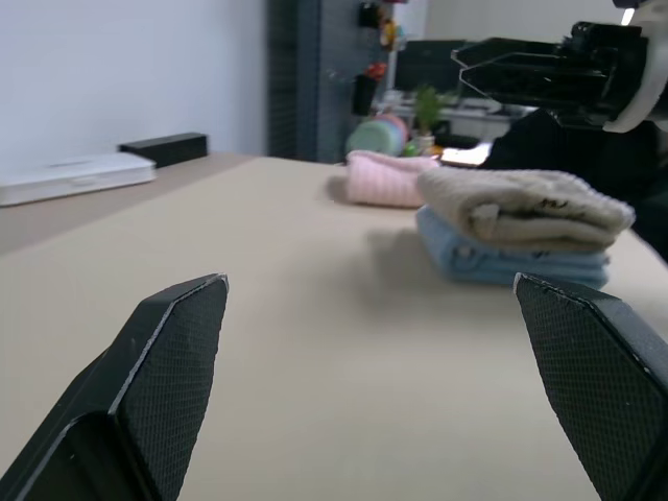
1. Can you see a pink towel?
yep
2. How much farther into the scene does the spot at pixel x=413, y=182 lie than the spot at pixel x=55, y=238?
5.8 in
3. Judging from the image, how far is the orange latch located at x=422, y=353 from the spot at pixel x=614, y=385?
I can't find the orange latch in this picture.
